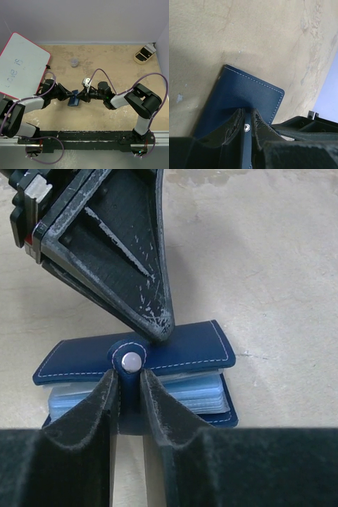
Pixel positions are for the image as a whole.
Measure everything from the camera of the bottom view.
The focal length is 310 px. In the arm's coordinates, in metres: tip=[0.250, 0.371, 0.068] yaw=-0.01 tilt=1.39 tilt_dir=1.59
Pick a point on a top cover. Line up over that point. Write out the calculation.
Top cover: pixel (193, 341)
Going straight down, the gripper lands at: (128, 374)
Error right in the image ≈ 0.034 m
Error up in the image ≈ 0.025 m
Image right, in the arm's axes = (cos(yaw), sin(yaw)) = (cos(-0.01), sin(-0.01)) = (1.000, -0.010)
Image up, in the arm's axes = (-sin(yaw), cos(yaw)) = (0.010, 1.000)
Move = error right × image right + error up × image up = 0.034 × (1.000, -0.010) + 0.025 × (0.010, 1.000) = (0.034, 0.025) m
New position = tip + move = (0.250, 0.371) + (0.034, 0.025) = (0.284, 0.396) m
Length of the move = √(0.034² + 0.025²) = 0.042 m
Lined up before the move (within 0.02 m)? 0.042 ≥ 0.02, so no
